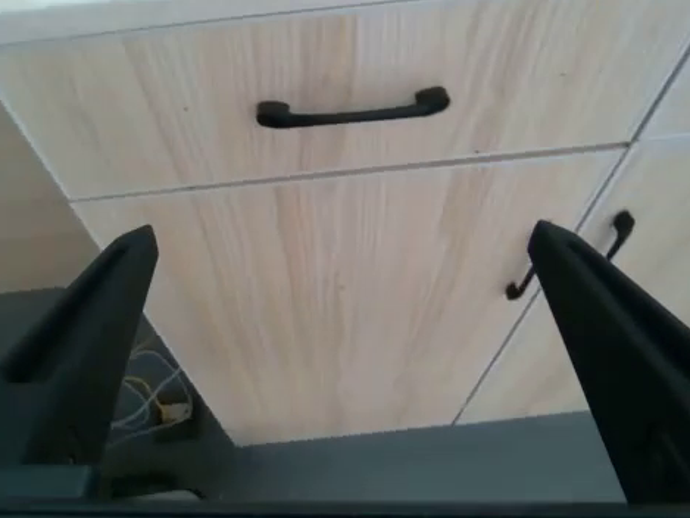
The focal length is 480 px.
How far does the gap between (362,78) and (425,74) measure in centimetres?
4.1

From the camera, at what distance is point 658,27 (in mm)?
314

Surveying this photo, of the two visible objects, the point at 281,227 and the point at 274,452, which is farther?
the point at 274,452

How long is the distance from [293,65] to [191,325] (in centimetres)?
35.7

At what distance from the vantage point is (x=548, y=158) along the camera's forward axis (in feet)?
1.313

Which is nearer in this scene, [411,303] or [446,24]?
[446,24]

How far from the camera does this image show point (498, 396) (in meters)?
0.973

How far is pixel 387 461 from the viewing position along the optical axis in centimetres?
106.4

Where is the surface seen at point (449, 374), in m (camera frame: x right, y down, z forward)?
(0.173, 0.193, 0.818)

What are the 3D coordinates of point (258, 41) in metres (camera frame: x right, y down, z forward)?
(-0.050, -0.125, 0.273)

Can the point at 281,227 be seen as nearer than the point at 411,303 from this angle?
Yes

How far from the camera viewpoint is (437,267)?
518mm

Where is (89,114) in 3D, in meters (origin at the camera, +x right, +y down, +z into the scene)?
(-0.160, -0.091, 0.291)

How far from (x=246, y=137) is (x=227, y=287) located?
0.665 ft

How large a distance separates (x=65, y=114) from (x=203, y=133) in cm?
8.5

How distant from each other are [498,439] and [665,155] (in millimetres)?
828

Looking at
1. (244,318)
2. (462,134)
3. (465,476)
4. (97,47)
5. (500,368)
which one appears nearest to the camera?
(97,47)

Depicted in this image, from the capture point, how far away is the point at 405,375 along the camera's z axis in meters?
0.797

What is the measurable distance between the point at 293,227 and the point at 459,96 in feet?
0.567

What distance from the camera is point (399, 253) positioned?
0.486 meters

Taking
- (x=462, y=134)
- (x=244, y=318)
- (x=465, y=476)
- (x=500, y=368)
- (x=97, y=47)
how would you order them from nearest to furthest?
(x=97, y=47) → (x=462, y=134) → (x=244, y=318) → (x=500, y=368) → (x=465, y=476)

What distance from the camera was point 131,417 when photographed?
3.674 feet

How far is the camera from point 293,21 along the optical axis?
0.878ft
